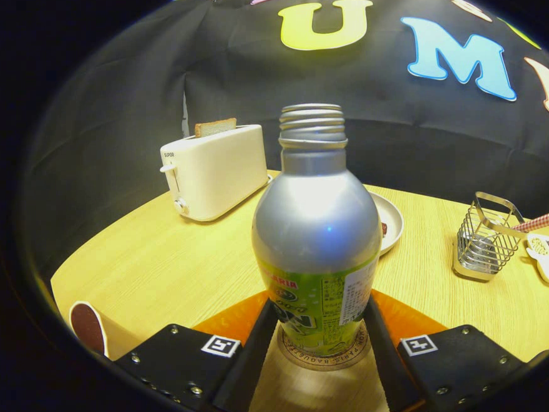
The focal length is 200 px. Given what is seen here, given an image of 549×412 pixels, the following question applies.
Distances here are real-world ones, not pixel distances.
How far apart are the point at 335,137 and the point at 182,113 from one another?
3.335ft

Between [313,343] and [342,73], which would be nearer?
[313,343]

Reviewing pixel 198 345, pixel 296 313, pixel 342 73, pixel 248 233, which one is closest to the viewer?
pixel 198 345

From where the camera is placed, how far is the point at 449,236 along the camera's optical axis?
22.1 cm

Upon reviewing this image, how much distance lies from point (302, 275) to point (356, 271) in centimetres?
2.3

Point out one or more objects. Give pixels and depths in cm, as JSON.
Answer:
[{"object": "round wooden table", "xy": [165, 262], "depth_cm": 28.5}, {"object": "white plate", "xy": [390, 221], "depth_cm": 26.7}, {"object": "silver bottle", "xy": [315, 218], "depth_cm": 7.3}, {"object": "white toaster", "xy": [216, 171], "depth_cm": 34.8}, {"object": "round cork coaster", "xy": [324, 361], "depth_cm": 11.7}, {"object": "orange mat", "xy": [228, 321], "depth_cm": 9.9}]

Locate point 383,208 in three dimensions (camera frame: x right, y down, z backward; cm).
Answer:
(17.5, 0.3, -29.6)

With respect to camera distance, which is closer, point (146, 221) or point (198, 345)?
point (198, 345)

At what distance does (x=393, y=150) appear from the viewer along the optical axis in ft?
1.437

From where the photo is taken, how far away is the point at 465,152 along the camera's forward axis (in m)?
0.313

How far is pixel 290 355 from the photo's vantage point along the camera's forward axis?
0.130 m

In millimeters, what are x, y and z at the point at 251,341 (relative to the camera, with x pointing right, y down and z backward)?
(-16, 74, -79)

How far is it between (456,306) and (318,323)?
0.173m

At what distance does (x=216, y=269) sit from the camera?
0.257 metres

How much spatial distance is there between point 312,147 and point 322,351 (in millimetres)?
158

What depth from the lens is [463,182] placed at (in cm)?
34.6

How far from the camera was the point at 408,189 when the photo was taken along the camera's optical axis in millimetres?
452

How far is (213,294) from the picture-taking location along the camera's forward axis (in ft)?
0.712
